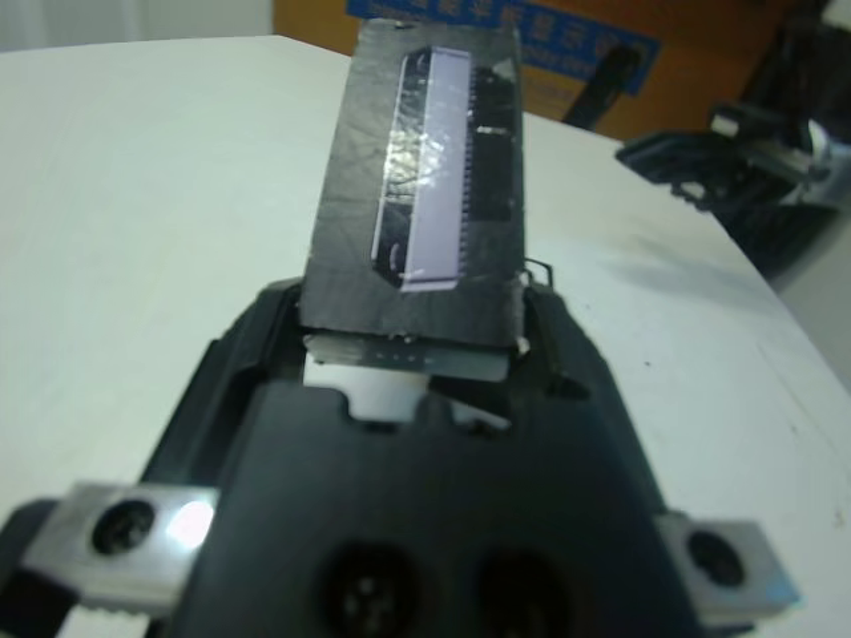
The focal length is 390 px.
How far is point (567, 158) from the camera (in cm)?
54.5
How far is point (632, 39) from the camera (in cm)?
155.9
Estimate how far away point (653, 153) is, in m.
0.284
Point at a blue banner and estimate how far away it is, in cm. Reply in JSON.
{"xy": [563, 43], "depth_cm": 163.7}
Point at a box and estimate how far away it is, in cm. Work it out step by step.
Pixel: (415, 262)
Endpoints: (324, 190), (521, 205)
Apparent size = √((521 − 324)² + (205 − 190)²) = 198 px
Real size ≈ 5.3 cm
Distance = focal length × real size / apparent size = 390 × 5.3 / 198 = 10.4 cm
